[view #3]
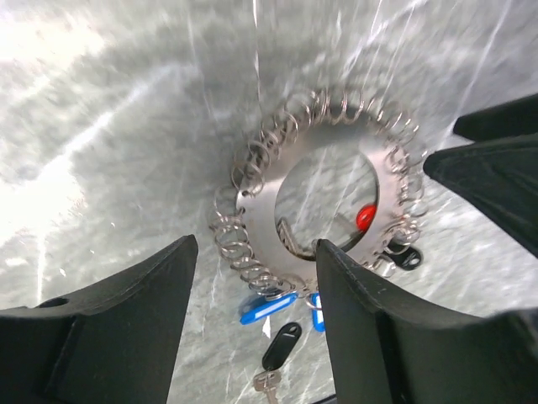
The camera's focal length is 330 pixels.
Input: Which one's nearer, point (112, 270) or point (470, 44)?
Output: point (112, 270)
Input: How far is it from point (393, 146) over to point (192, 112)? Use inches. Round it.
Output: ~6 inches
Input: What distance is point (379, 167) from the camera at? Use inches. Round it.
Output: ~10 inches
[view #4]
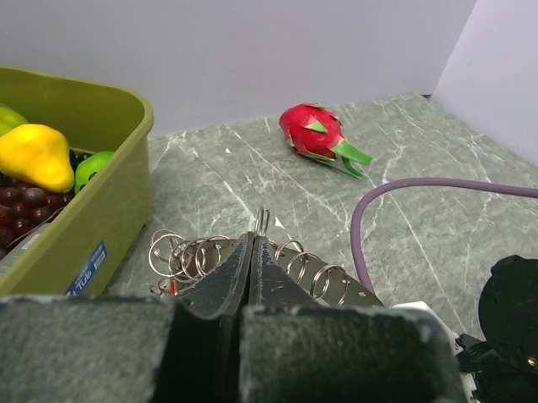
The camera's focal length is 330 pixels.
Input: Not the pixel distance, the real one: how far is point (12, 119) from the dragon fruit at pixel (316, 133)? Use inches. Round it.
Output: ~17 inches
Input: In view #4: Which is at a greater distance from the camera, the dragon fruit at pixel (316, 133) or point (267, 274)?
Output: the dragon fruit at pixel (316, 133)
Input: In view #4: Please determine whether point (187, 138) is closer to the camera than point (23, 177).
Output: no
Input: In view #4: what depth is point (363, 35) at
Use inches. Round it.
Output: ~28 inches
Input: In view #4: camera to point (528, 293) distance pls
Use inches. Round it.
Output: ~7 inches
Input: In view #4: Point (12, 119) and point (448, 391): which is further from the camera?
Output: point (12, 119)
